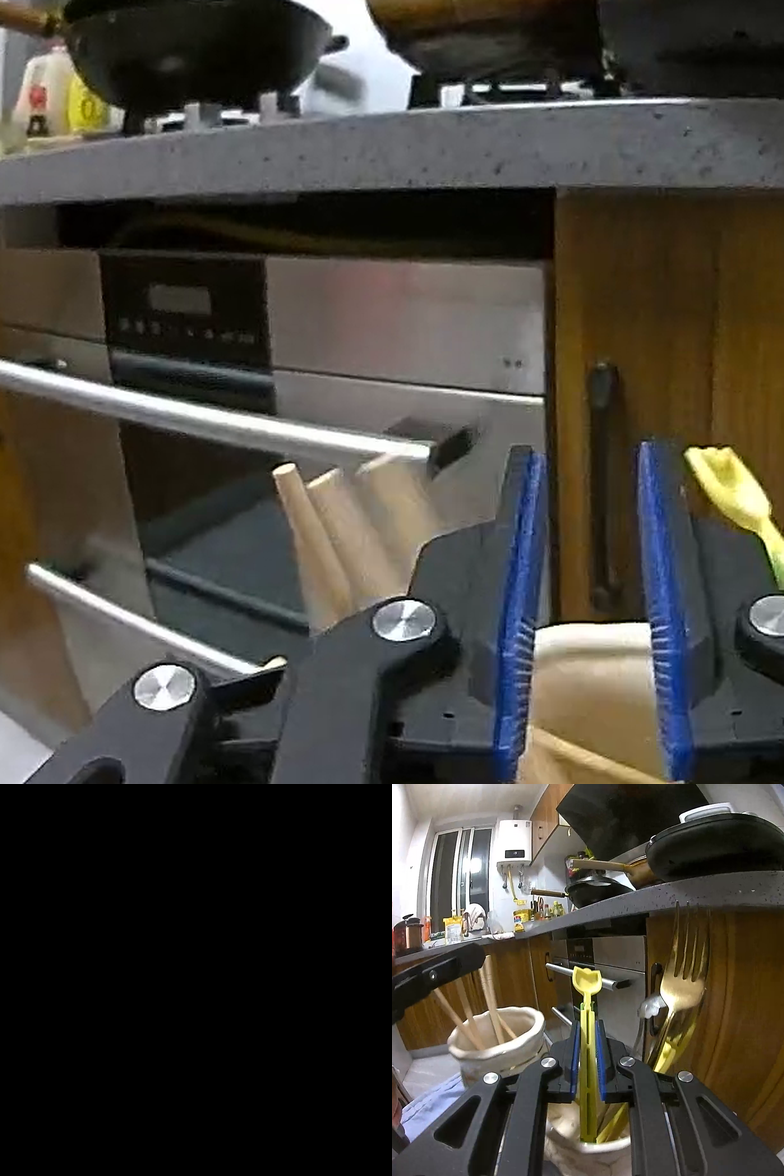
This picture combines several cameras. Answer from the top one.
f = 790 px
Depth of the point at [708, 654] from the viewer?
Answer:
7.6 cm
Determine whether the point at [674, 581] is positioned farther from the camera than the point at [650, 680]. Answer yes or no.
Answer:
no
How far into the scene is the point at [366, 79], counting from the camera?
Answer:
108.1 cm
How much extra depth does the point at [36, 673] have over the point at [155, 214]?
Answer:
28.4 cm
